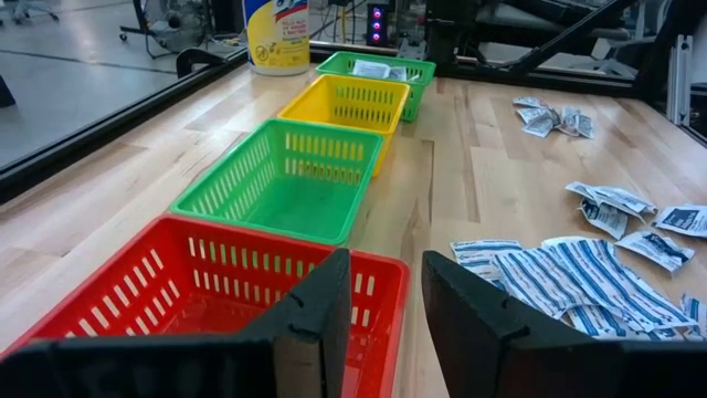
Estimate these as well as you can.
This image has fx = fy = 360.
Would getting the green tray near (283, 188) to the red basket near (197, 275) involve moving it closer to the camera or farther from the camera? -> Closer.
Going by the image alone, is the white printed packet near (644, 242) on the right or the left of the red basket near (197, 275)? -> Right.
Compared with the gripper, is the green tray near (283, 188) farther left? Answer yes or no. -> Yes.
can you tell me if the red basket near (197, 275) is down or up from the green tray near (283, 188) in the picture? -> Down.
